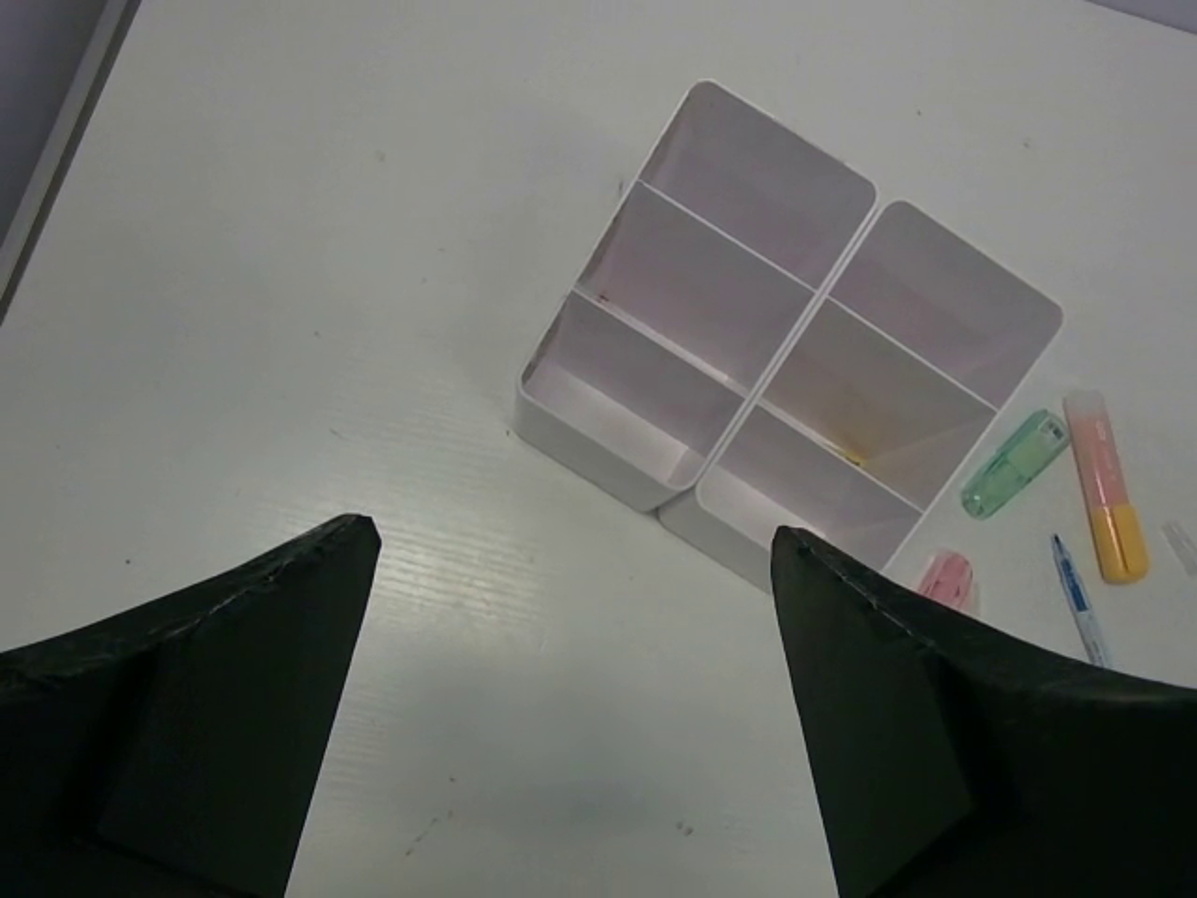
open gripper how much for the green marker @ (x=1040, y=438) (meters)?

0.028 m.

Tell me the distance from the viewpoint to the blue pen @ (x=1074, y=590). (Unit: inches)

17.0 in.

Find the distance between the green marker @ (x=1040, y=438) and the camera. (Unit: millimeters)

439 mm.

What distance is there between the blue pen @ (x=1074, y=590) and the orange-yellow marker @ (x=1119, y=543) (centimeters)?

3.8 cm.

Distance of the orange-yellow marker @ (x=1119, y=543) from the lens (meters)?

0.429 m.

